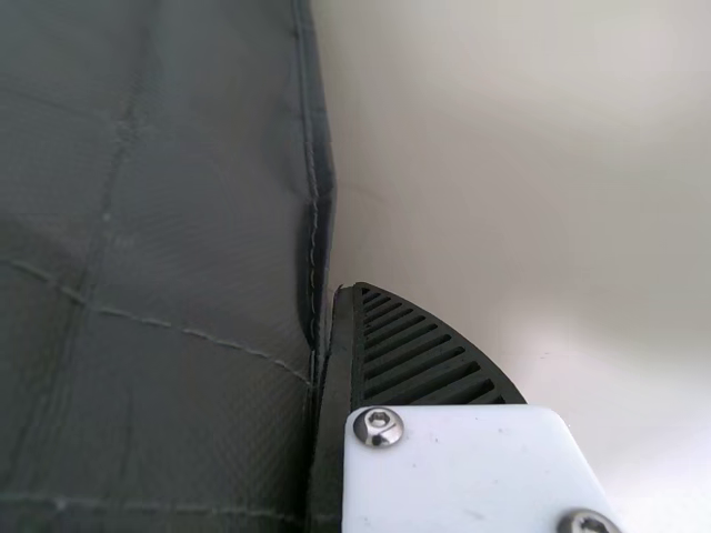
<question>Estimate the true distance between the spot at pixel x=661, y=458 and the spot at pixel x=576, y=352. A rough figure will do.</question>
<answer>Best guess: 39 mm.</answer>
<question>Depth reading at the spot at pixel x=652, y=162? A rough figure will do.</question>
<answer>That's 155 mm.</answer>
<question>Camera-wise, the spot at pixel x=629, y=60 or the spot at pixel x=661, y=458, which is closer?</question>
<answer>The spot at pixel x=661, y=458 is nearer.</answer>
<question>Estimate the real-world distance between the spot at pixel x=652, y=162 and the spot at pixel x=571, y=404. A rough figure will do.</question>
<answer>It's about 91 mm.</answer>
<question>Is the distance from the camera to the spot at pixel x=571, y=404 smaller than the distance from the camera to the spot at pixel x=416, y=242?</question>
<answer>Yes.</answer>
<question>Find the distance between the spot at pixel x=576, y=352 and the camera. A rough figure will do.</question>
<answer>Close to 156 mm.</answer>
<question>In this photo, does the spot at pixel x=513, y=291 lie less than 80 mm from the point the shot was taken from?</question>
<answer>No.</answer>
